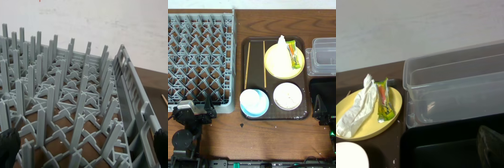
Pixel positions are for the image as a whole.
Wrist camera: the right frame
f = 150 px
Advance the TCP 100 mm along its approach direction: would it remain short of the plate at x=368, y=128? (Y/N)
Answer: Y
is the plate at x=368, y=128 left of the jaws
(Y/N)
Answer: Y
